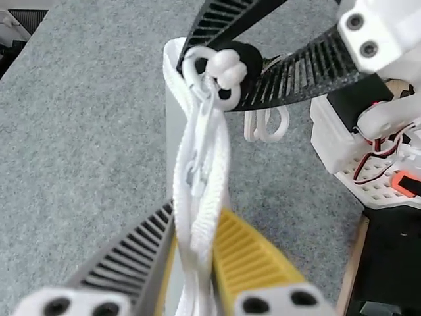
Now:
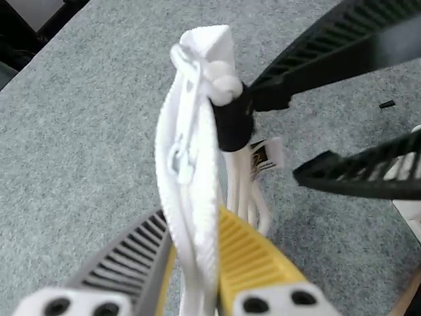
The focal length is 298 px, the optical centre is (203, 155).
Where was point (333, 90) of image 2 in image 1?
hidden
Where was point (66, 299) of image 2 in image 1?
on the gripper
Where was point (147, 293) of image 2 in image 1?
on the gripper
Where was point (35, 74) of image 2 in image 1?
out of view
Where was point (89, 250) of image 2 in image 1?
hidden
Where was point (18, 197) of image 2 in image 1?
out of view
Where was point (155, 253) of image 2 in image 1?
on the gripper
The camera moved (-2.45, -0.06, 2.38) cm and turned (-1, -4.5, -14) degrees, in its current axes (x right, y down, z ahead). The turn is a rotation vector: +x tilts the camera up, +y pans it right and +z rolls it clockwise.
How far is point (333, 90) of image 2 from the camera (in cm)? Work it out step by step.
In image 1: hidden, so can't triangulate
Estimated depth: about 29.5 cm
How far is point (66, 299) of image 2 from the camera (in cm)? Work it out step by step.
In image 1: it moves with the camera, so can't triangulate
Estimated depth: about 7.4 cm
